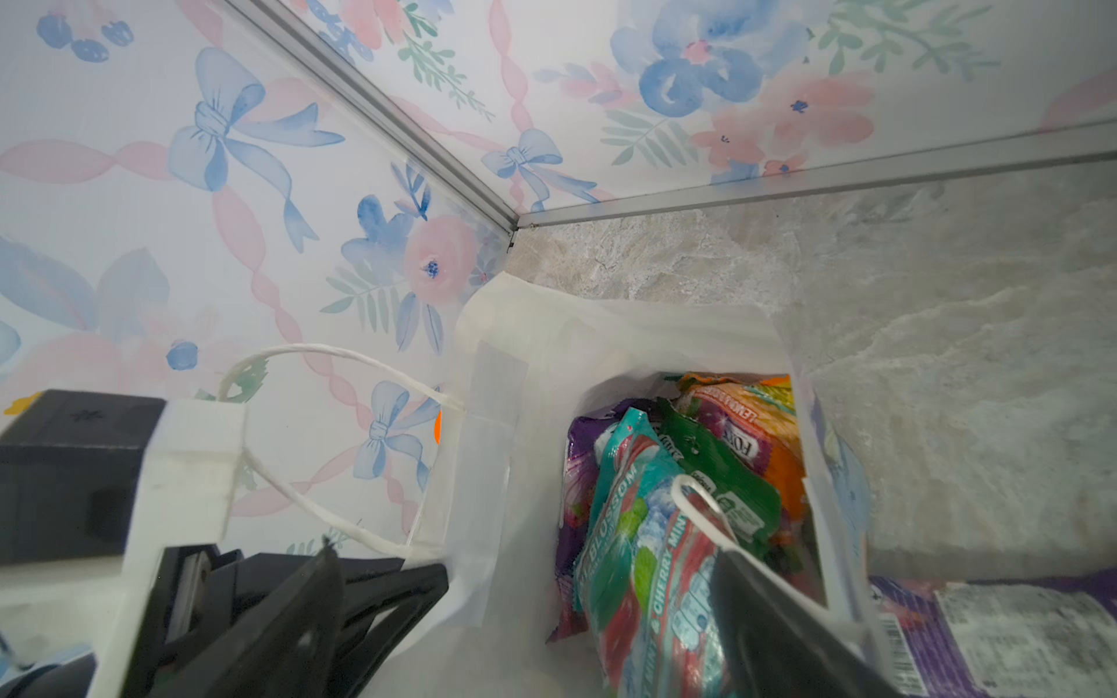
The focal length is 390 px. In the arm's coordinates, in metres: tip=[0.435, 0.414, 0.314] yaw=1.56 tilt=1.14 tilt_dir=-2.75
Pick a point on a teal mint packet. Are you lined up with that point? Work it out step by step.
Teal mint packet: pixel (635, 544)
Spot straight below the gripper: (678, 578)
Gap right in the picture ≈ -0.028 m
Gap up in the picture ≈ 0.015 m
Picture right, in the arm's axes = (cos(yaw), sin(yaw)) = (cos(1.56), sin(1.56)) = (0.011, 1.000)
Picture up, in the arm's axes = (-sin(yaw), cos(yaw)) = (-1.000, 0.011)
Move = gap right × picture right + gap up × picture up = -0.028 × (0.011, 1.000) + 0.015 × (-1.000, 0.011) = (-0.015, -0.028) m
Target = tip + move = (0.435, 0.414) + (-0.015, -0.028) = (0.420, 0.386) m
Length of the move = √((-0.015)² + (-0.028)²) = 0.032 m
Lined up (within 0.02 m)? 0.032 ≥ 0.02, so no
